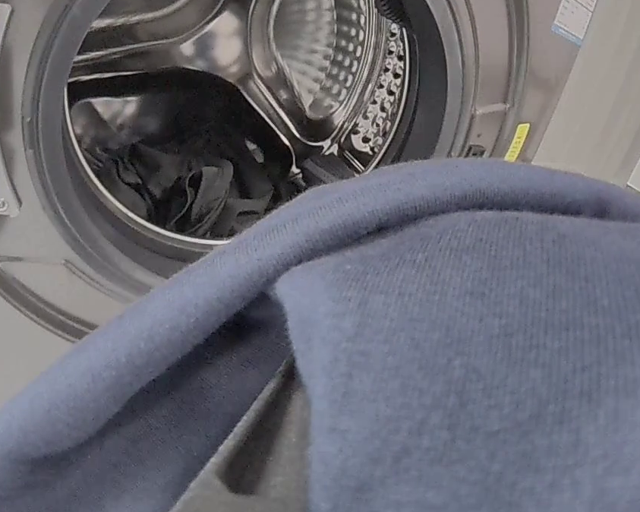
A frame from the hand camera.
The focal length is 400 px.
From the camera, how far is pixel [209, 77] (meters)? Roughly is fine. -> 0.47
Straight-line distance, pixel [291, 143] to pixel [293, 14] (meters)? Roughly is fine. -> 0.20
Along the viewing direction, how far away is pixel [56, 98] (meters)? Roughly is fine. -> 0.18
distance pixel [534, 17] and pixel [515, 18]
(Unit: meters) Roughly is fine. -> 0.02
